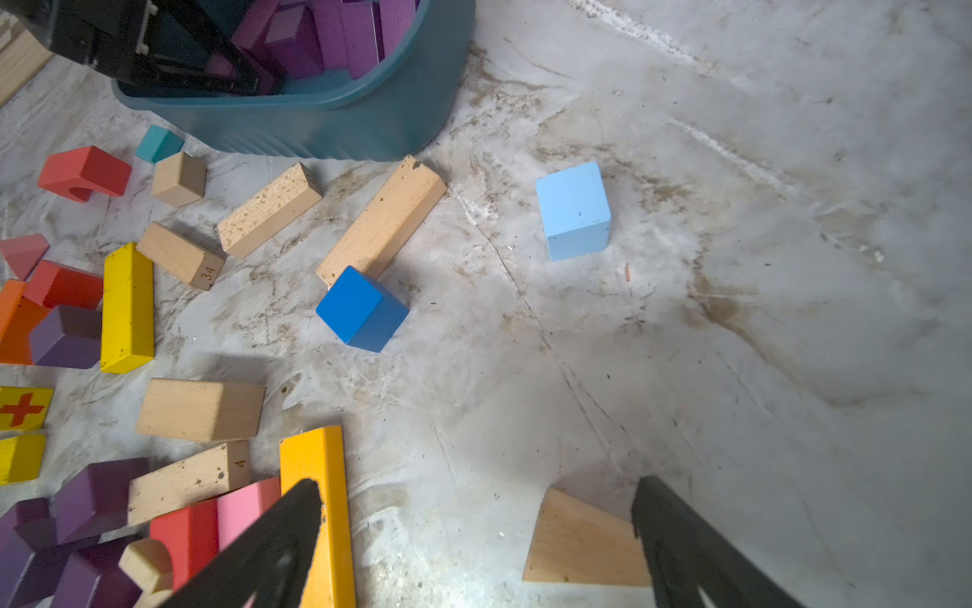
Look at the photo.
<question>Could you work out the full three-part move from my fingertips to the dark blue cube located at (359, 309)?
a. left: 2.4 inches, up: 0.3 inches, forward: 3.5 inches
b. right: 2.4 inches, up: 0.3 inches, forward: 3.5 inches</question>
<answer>a</answer>
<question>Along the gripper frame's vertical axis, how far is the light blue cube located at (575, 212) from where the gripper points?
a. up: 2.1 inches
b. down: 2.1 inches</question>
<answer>a</answer>
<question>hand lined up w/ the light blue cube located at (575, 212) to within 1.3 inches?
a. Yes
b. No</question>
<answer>b</answer>
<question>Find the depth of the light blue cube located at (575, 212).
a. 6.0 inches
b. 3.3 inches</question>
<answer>a</answer>
